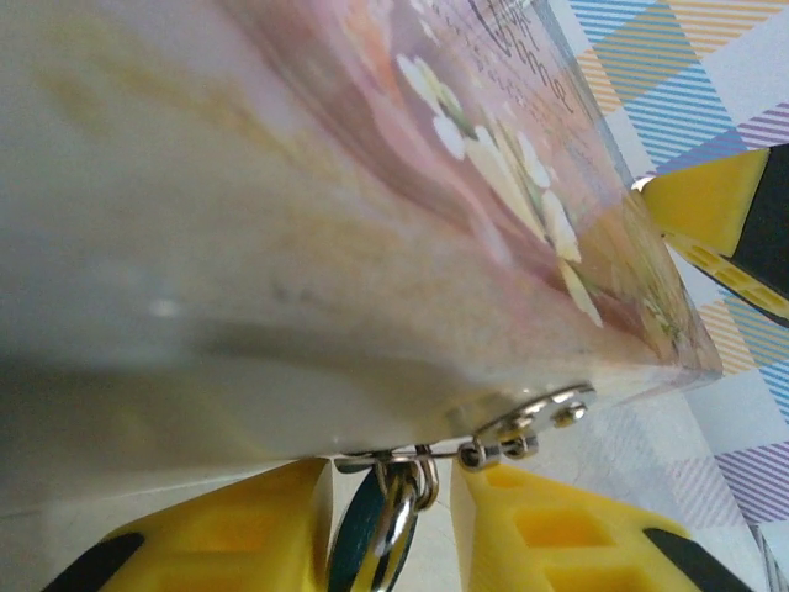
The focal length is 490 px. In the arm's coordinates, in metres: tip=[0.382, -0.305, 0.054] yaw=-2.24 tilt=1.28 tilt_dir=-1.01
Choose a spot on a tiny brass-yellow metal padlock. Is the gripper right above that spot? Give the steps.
Tiny brass-yellow metal padlock: pixel (392, 530)
Going straight down, the gripper lands at: (391, 480)
Gap right in the image ≈ -0.005 m
Gap up in the image ≈ -0.010 m
Image right, in the arm's axes = (cos(yaw), sin(yaw)) = (cos(-2.24), sin(-2.24)) = (-0.620, -0.784)
Image up, in the arm's axes = (-sin(yaw), cos(yaw)) = (0.784, -0.620)
Move = gap right * image right + gap up * image up = -0.005 * (-0.620, -0.784) + (-0.010) * (0.784, -0.620) = (-0.005, 0.010) m
Goal = tip + move = (0.382, -0.305) + (-0.005, 0.010) = (0.377, -0.295) m
Length of the move = sqrt((-0.005)^2 + 0.010^2) = 0.011 m
Lined up (within 0.02 m)? 0.011 < 0.02, so yes
